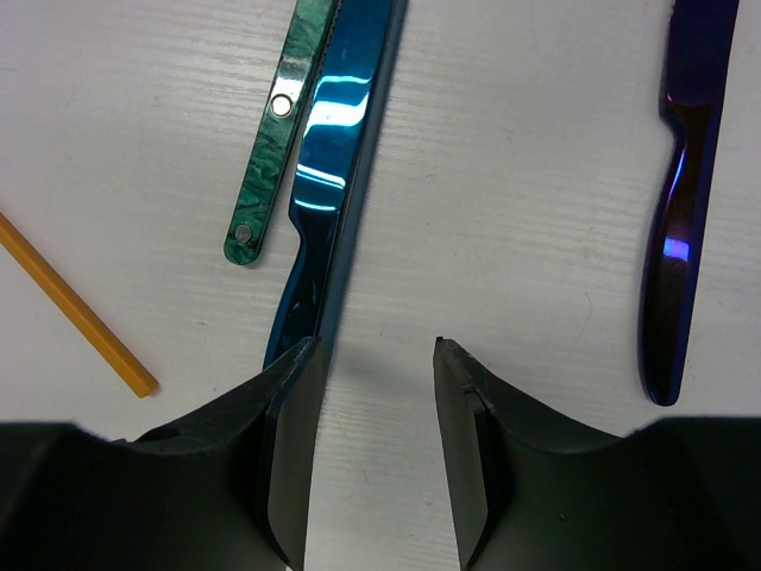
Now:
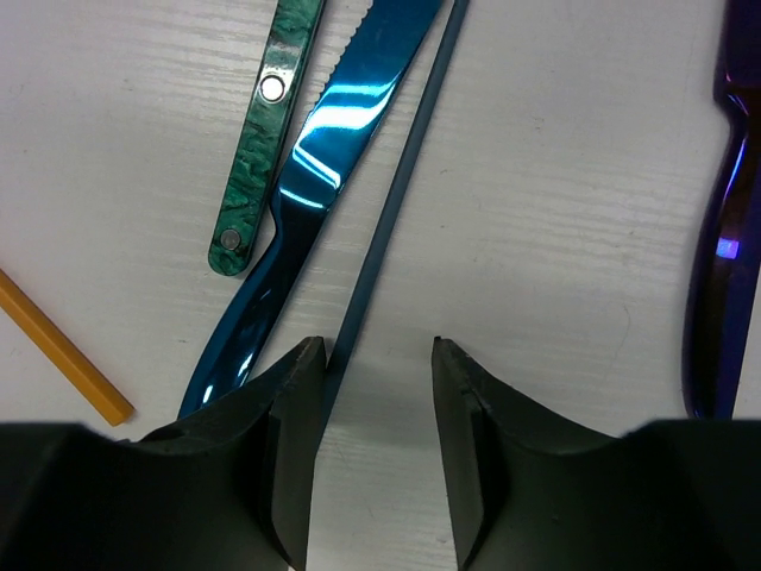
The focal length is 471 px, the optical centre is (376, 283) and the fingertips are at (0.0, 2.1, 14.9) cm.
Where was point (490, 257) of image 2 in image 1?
[469, 250]
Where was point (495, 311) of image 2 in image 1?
[473, 297]
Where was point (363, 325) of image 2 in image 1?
[359, 309]
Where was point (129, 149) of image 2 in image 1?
[157, 156]
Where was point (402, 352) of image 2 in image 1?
[394, 333]
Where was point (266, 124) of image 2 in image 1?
[276, 135]
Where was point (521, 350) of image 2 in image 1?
[497, 331]
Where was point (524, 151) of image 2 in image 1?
[497, 159]
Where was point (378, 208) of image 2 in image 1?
[374, 208]
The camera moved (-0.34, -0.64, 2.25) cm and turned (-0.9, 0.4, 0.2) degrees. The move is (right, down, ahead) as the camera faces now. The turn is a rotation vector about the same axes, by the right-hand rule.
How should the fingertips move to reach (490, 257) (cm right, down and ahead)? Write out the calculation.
Same point in image 1: (469, 250)
Lens distortion: small
Without the rotation = (469, 250) rotated by (0.9, -0.4, -0.2) degrees = (466, 242)
Shift in x = 466 - 490 = -24 px
Pixels from centre = 466 - 376 = 90 px
Depth = (focal length * move right - pixels from centre * move ahead) / shift = (471 * (-0.34) - 90 * 2.25) / (-24) = (-160.14 - 202.5) / (-24) = -362.64 / (-24) = 15.1 cm
Right of the camera = (x - centre x) * depth / focal length = (490 - 376) * 15.1 / 471 = 3.7 cm
Down from the camera = (y - centre y) * depth / focal length = (257 - 283) * 15.1 / 471 = -0.8 cm
Offset = (right, down, depth) - fingertips = (3.7, -0.8, 15.1) - (0.0, 2.1, 14.9) = (3.7, -2.9, 0.2) cm
Between the fingers? no
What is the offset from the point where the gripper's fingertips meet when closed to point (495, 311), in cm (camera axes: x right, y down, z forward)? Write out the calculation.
Same point in image 1: (473, 297)
Lens distortion: small
Without the rotation = (473, 297) rotated by (0.9, -0.4, -0.2) degrees = (470, 289)
Shift in x = 470 - 495 = -25 px
Pixels from centre = 470 - 376 = 94 px
Depth = (focal length * move right - pixels from centre * move ahead) / shift = (471 * (-0.34) - 94 * 2.25) / (-25) = (-160.14 - 211.5) / (-25) = -371.64 / (-25) = 14.9 cm
Right of the camera = (x - centre x) * depth / focal length = (495 - 376) * 14.9 / 471 = 3.8 cm
Down from the camera = (y - centre y) * depth / focal length = (311 - 283) * 14.9 / 471 = 0.9 cm
Offset = (right, down, depth) - fingertips = (3.8, 0.9, 14.9) - (0.0, 2.1, 14.9) = (3.8, -1.2, 0.0) cm
Between the fingers? maybe
